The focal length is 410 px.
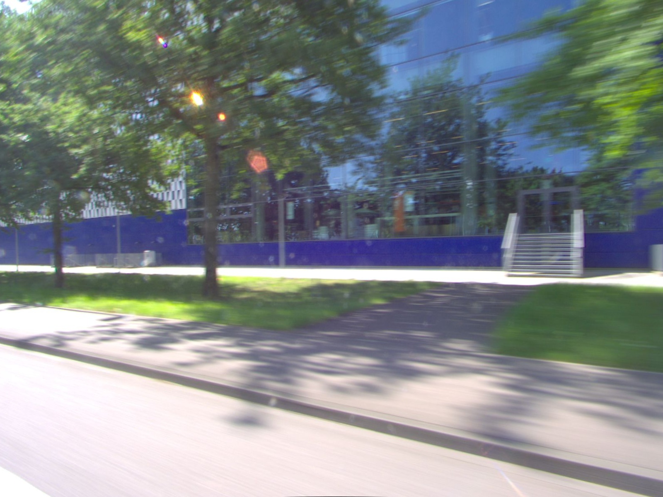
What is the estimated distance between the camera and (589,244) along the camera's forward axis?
20.0m

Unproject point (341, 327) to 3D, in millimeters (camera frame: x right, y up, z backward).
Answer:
(184, -1407, -7470)

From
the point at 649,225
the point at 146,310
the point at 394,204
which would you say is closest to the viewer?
the point at 146,310

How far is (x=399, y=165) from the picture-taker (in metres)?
12.7

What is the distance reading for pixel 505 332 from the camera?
6124 millimetres

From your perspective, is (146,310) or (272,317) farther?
(146,310)

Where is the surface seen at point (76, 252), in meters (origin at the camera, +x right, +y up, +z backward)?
(-27.84, -0.37, -44.63)

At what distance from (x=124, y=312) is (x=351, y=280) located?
9927mm

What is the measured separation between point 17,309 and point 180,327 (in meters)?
6.33

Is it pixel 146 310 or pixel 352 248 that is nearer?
pixel 146 310

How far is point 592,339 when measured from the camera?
18.6 ft

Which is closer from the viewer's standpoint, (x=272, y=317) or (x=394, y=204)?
(x=272, y=317)

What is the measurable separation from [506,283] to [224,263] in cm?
2327

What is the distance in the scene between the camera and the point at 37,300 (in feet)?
40.5

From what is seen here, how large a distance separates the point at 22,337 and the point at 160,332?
236 cm

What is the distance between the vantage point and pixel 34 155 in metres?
16.2

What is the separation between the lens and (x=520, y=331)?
19.5 feet

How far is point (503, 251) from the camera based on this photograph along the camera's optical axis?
72.1 feet

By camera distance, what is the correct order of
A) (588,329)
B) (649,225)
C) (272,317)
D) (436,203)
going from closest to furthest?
(588,329) → (272,317) → (649,225) → (436,203)

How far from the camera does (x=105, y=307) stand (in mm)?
10260

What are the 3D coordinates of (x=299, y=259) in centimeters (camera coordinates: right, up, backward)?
(-229, -73, -2904)

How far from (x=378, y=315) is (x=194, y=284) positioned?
1278cm

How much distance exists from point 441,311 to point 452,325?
1.73m
